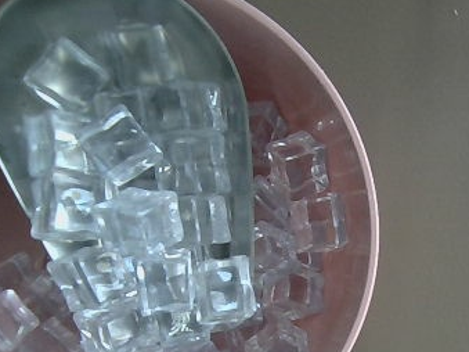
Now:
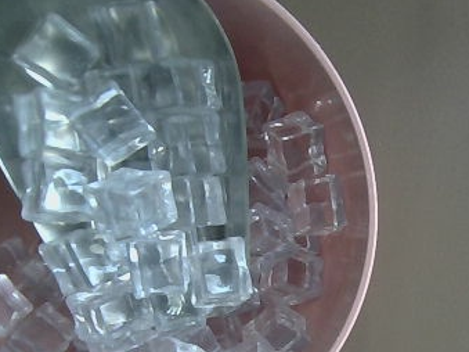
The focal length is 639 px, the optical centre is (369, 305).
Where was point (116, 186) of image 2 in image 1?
[125, 206]
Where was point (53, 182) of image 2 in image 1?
[62, 201]
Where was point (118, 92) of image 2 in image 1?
[126, 114]
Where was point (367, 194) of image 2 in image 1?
[368, 214]
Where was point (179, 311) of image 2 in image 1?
[183, 327]
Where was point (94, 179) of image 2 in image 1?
[102, 199]
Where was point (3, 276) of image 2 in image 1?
[11, 291]
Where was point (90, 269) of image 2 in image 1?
[97, 286]
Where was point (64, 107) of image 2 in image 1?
[73, 128]
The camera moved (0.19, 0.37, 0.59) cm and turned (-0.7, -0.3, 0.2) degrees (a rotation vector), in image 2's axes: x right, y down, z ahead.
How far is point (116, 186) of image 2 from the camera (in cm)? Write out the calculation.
Same point in image 1: (125, 206)
Lens distortion: small
Without the rotation = (125, 206) rotated by (0.7, 0.3, -0.2) degrees = (128, 199)
Parallax in y = 199 - 186 = 13 px
Pixels from centre = 199 - 305 = -106 px
Depth = (focal length × move down - pixels from centre × move ahead) / parallax = (639 × 0.37 - (-106) × 0.59) / 13 = (236.43 - (-62.54)) / 13 = 298.97 / 13 = 23.0 cm
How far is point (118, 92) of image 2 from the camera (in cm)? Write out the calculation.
Same point in image 1: (126, 114)
Lens distortion: small
Without the rotation = (126, 114) rotated by (0.7, 0.3, -0.2) degrees = (128, 107)
Parallax in y = 107 - 92 = 15 px
Pixels from centre = 107 - 305 = -198 px
Depth = (focal length × move down - pixels from centre × move ahead) / parallax = (639 × 0.37 - (-198) × 0.59) / 15 = (236.43 - (-116.82)) / 15 = 353.25 / 15 = 23.6 cm
